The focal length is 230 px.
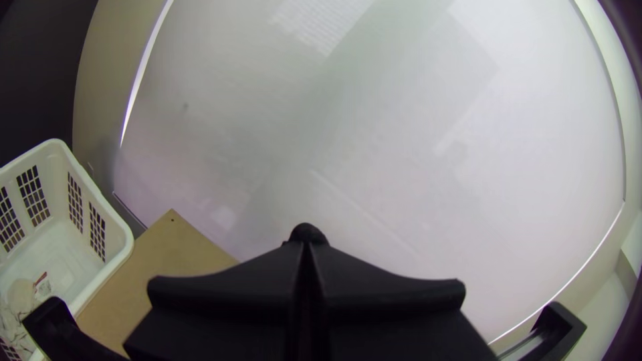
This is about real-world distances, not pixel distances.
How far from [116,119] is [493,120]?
3.664ft

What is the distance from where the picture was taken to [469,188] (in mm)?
443

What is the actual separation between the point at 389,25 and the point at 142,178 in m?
0.850

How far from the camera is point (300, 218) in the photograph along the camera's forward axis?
1.880 feet

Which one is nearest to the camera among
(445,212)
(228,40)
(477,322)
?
(228,40)

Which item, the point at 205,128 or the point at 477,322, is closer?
the point at 205,128

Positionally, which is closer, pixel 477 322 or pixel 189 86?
pixel 189 86

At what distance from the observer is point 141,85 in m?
0.521

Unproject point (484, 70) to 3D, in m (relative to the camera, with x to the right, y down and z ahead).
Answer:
(0.378, -0.241, 0.329)

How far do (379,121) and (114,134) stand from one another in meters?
0.883

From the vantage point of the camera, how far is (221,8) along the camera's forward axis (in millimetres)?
393

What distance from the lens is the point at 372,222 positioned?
1.754 feet

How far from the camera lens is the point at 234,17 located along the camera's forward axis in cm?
39.9

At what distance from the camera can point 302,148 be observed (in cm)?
49.7

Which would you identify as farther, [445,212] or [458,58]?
[445,212]

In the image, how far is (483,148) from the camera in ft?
1.305

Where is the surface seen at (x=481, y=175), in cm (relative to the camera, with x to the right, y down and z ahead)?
(41.2, -2.2, 42.2)

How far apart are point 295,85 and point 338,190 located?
0.820 ft

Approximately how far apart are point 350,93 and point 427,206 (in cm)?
31.3

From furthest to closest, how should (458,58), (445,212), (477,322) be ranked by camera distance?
(477,322) > (445,212) > (458,58)

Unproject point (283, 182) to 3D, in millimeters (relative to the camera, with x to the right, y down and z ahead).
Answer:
(-49, -5, 543)

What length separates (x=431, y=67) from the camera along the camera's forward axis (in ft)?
1.197

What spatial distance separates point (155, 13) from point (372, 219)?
2.750 ft
